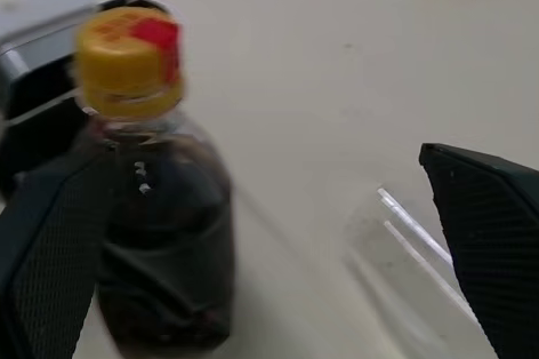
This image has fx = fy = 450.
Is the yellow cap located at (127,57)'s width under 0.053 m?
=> Yep.
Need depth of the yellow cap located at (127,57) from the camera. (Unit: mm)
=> I'd estimate 113 mm.
